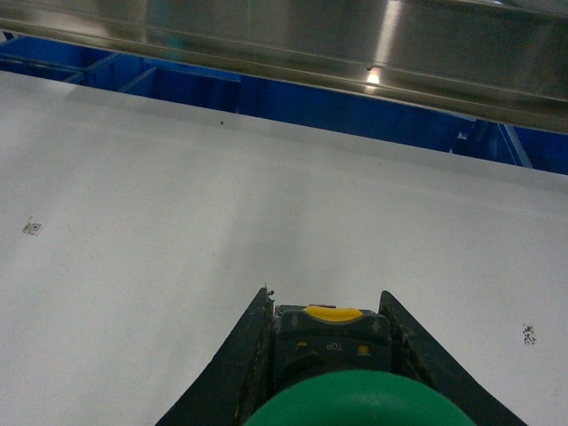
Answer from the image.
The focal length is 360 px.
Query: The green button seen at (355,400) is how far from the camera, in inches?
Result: Around 2.2 inches
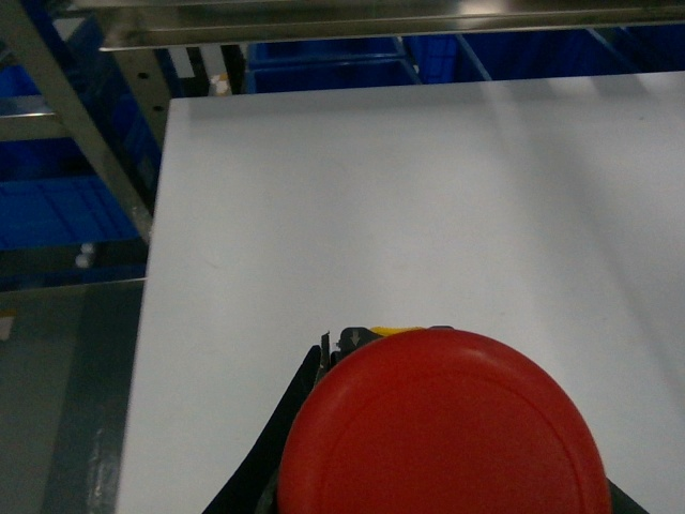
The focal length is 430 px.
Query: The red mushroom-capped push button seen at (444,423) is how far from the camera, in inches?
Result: Around 2.4 inches
